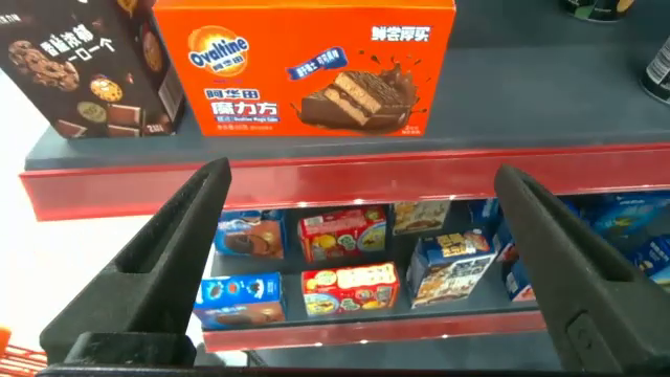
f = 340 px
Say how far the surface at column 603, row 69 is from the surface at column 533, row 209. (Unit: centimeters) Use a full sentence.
The 3D distance between the surface at column 603, row 69 and the surface at column 533, row 209 comes to 28.6 cm.
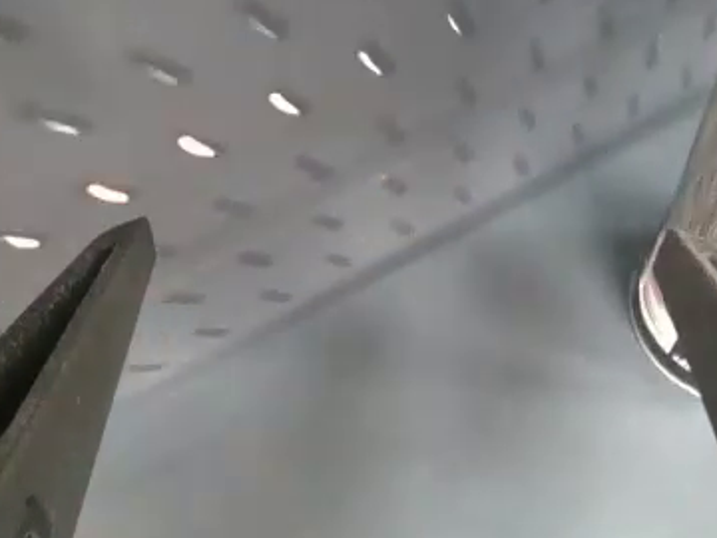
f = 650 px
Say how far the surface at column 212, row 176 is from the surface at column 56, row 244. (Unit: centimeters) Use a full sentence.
The 3D distance between the surface at column 212, row 176 and the surface at column 56, row 244 comes to 4.1 cm.
